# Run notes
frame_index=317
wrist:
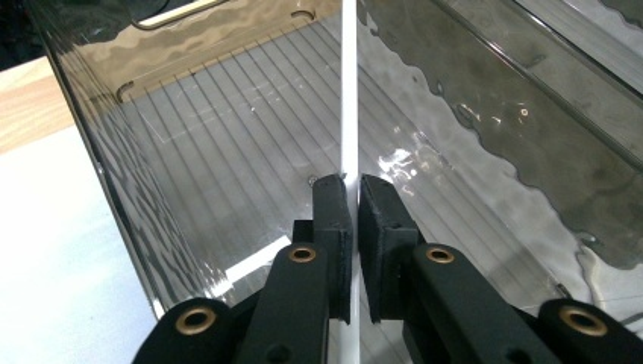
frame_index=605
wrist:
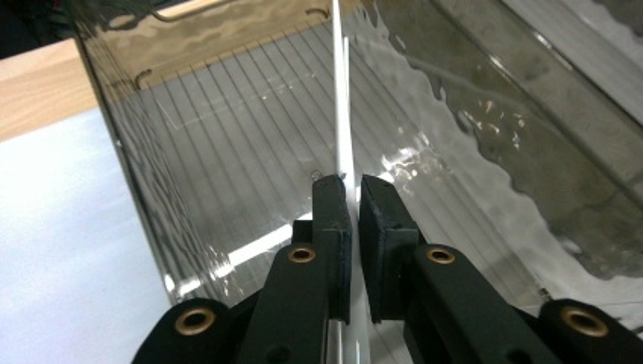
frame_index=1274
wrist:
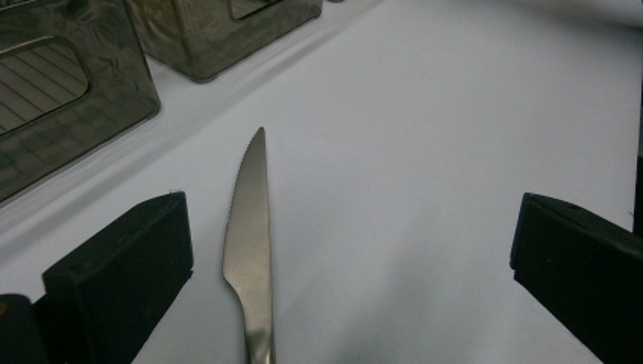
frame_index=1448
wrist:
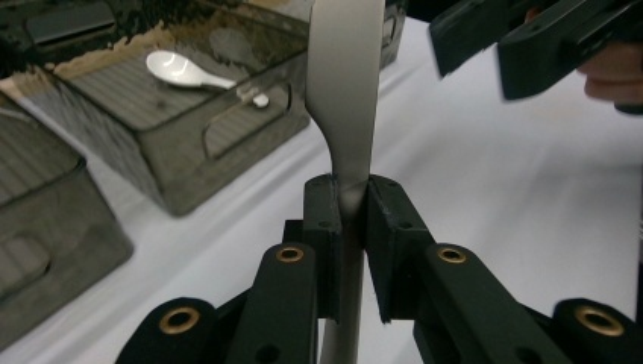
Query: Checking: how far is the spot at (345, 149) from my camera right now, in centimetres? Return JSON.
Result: {"estimate_cm": 9.1}
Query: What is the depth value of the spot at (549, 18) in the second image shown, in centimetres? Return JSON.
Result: {"estimate_cm": 26.1}
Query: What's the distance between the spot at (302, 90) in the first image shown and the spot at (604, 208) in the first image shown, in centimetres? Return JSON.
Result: {"estimate_cm": 16.7}
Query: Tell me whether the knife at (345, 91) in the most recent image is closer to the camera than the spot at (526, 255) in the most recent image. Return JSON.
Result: {"estimate": true}
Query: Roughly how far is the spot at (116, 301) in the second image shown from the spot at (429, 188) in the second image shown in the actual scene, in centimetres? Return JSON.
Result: {"estimate_cm": 18.3}
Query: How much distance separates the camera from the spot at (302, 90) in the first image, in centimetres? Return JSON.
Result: {"estimate_cm": 21.5}
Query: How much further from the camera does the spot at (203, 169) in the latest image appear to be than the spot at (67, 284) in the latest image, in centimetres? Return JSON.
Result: {"estimate_cm": 4.4}
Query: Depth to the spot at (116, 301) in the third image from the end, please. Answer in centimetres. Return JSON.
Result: {"estimate_cm": 16.9}
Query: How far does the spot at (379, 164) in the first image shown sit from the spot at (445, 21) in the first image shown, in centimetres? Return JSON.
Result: {"estimate_cm": 8.0}
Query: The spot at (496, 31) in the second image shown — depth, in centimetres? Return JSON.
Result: {"estimate_cm": 16.5}
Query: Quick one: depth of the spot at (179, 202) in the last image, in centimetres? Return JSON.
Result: {"estimate_cm": 21.9}
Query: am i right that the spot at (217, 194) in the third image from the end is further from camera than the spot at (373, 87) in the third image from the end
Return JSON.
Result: {"estimate": false}
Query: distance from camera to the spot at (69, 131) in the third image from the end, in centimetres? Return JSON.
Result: {"estimate_cm": 20.7}
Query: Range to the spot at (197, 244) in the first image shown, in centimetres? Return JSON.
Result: {"estimate_cm": 17.2}
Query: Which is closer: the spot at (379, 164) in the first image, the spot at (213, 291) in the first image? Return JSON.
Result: {"estimate": "spot at (213, 291) in the first image"}
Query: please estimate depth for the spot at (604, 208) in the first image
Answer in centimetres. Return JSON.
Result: {"estimate_cm": 12.7}
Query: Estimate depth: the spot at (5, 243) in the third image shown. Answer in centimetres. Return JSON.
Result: {"estimate_cm": 14.7}
